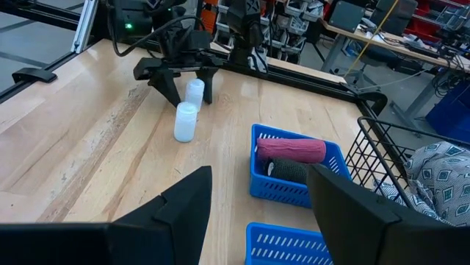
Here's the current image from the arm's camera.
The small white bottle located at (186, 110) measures 32 millimeters across.
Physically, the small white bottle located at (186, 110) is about 67 millimeters in length.
